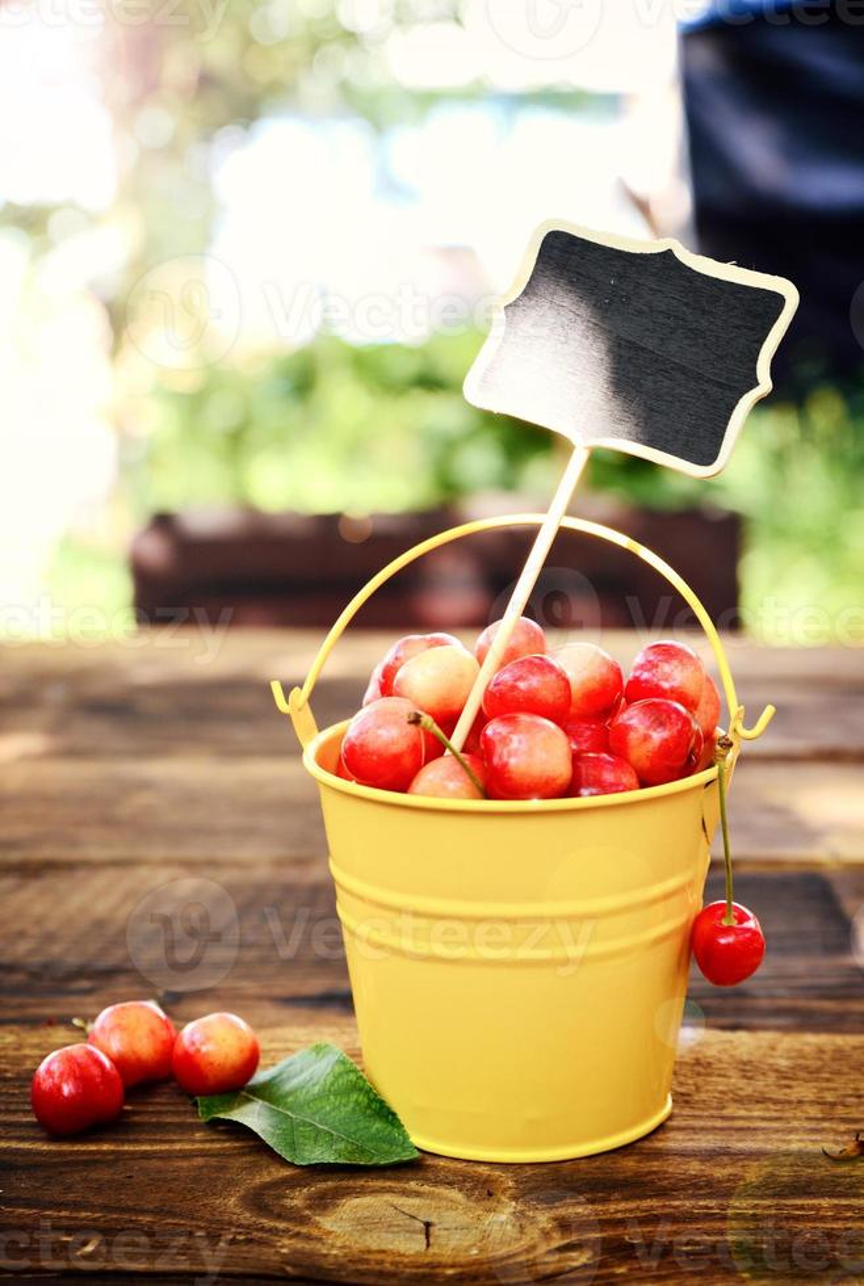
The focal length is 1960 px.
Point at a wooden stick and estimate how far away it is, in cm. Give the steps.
Position in the image: (521, 591)
Edges: (456, 748), (584, 446)
Apparent size = sqrt((584 - 456)^2 + (748 - 446)^2) = 328 px
Real size: about 8.3 cm
Depth = focal length * real size / apparent size = 1960 * 8.3 / 328 = 49.6 cm
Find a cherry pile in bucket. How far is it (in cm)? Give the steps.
Position in the image: (553, 739)
Edges: (376, 668), (722, 810)
Apparent size = sqrt((722 - 376)^2 + (810 - 668)^2) = 374 px
Real size: about 9.6 cm
Depth = focal length * real size / apparent size = 1960 * 9.6 / 374 = 50.3 cm
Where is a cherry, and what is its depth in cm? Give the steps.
Position in the image: (725, 920)
Edges: (722, 736), (728, 986)
Apparent size = sqrt((728 - 722)^2 + (986 - 736)^2) = 250 px
Real size: about 6.4 cm
Depth = focal length * real size / apparent size = 1960 * 6.4 / 250 = 50.2 cm
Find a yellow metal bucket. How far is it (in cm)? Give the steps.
Position in the image: (520, 934)
Edges: (483, 520), (536, 1160)
Apparent size = sqrt((536 - 483)^2 + (1160 - 520)^2) = 642 px
Real size: about 16.1 cm
Depth = focal length * real size / apparent size = 1960 * 16.1 / 642 = 49.2 cm
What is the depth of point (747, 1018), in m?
0.566
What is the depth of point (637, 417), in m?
0.505
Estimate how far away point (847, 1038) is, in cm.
54.4
